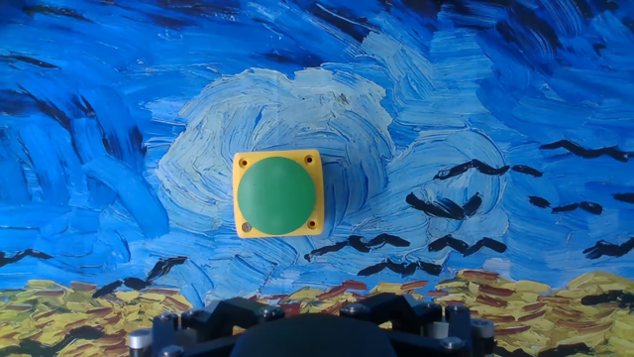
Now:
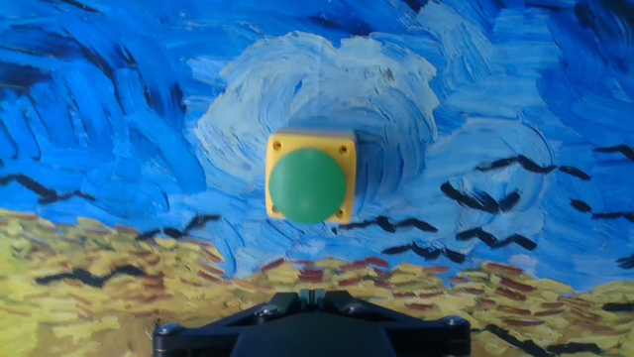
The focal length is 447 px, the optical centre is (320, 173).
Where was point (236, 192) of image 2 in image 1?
[202, 230]
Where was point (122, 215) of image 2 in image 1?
[78, 271]
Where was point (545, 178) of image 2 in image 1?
[501, 178]
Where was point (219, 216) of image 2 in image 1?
[185, 258]
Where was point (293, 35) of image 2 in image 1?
[249, 71]
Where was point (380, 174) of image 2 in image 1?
[347, 193]
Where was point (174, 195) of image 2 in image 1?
[136, 242]
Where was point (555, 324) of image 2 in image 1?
[540, 328]
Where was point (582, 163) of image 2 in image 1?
[532, 160]
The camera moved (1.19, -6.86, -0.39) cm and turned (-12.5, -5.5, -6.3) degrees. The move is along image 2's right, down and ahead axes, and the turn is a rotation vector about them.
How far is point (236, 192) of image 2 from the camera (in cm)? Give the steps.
Same point in image 1: (202, 230)
Lens distortion: small
With the camera's turn undone = (202, 230) rotated by (12.5, 5.5, 6.3) degrees = (247, 121)
Shift in y = 121 − 192 = -71 px
Pixels from centre = 121 − 173 = -52 px
Depth = (focal length × move down − pixels from centre × move ahead) ÷ shift = (447 × (-6.86) − (-52) × (-0.39)) ÷ (-71) = (-3066.42 − 20.28) ÷ (-71) = -3086.7 ÷ (-71) = 43.5 cm
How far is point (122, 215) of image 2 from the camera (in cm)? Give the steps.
Same point in image 1: (78, 271)
Lens distortion: small
With the camera's turn undone = (78, 271) rotated by (12.5, 5.5, 6.3) degrees = (131, 147)
Shift in y = 147 − 215 = -68 px
Pixels from centre = 147 − 173 = -26 px
Depth = (focal length × move down − pixels from centre × move ahead) ÷ shift = (447 × (-6.86) − (-26) × (-0.39)) ÷ (-68) = (-3066.42 − 10.14) ÷ (-68) = -3076.56 ÷ (-68) = 45.2 cm
